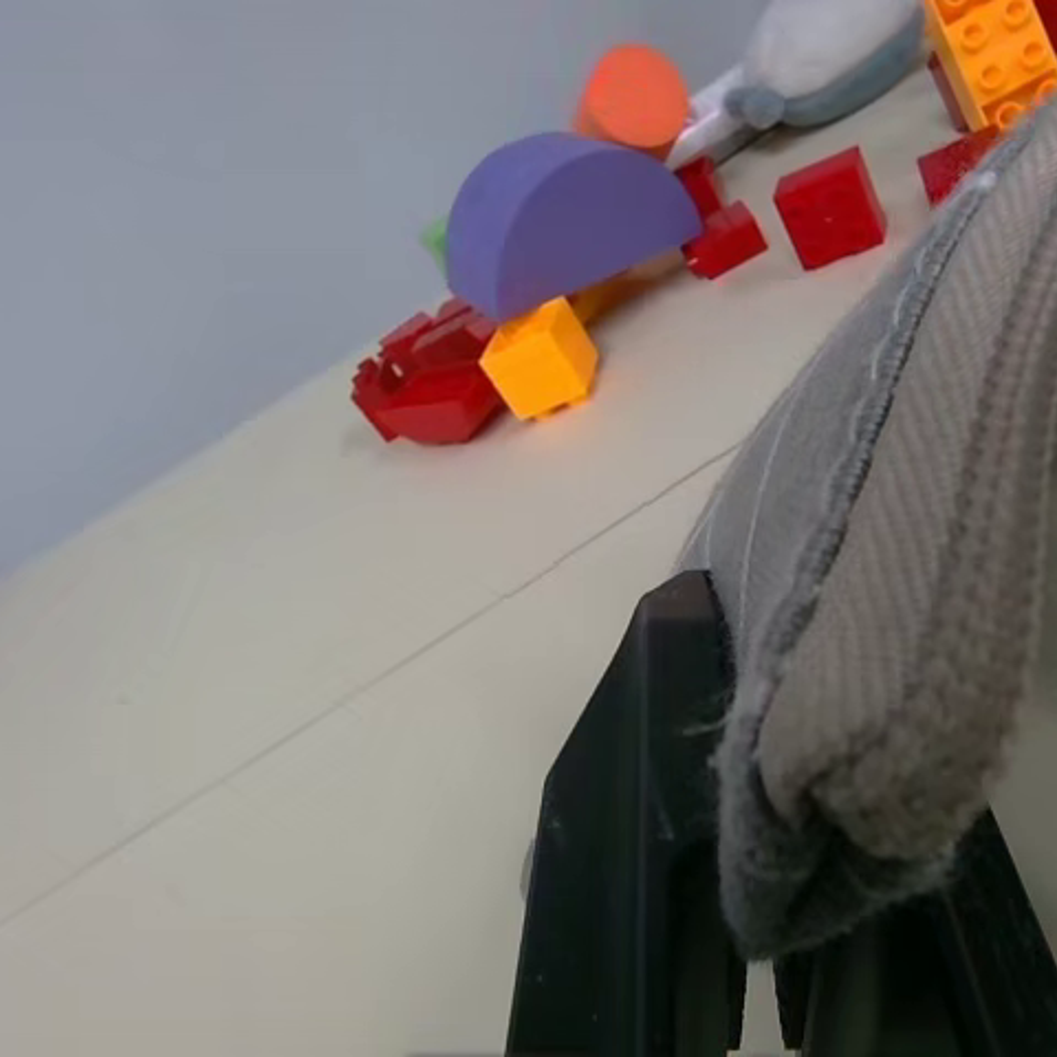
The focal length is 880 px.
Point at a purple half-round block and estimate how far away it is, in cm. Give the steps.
Location: (562, 210)
Edge pixels: (447, 258), (664, 165)
Size in the image = sqrt((664 - 447)**2 + (258 - 165)**2) = 236 px
Real size ~ 9.3 cm
Depth = focal length * real size / size in the image = 880 * 9.3 / 236 = 34.7 cm
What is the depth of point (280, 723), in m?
0.260
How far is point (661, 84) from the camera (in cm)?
38.0
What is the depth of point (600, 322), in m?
0.388
